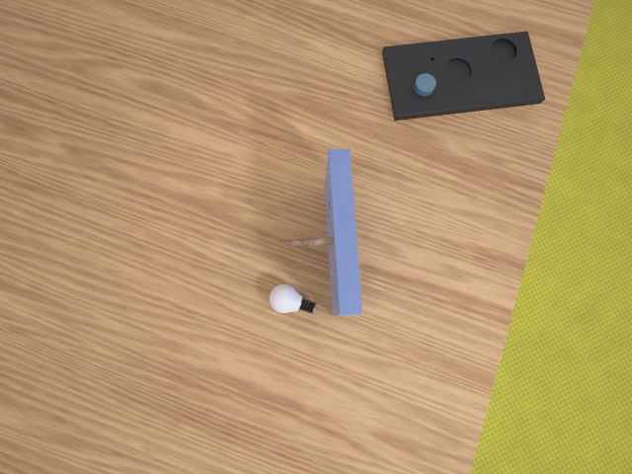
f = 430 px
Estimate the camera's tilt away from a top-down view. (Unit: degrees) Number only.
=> 11
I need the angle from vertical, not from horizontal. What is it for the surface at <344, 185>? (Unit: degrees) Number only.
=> 90
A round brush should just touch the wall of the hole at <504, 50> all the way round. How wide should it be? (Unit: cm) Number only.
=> 3.4
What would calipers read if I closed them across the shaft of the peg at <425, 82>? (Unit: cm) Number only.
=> 2.5
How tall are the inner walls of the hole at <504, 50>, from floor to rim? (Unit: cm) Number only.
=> 0.6
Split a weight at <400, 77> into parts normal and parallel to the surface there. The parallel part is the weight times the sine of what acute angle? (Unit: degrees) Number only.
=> 0
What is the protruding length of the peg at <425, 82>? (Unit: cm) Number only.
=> 1.0
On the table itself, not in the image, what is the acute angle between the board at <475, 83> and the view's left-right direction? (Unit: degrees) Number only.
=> 8
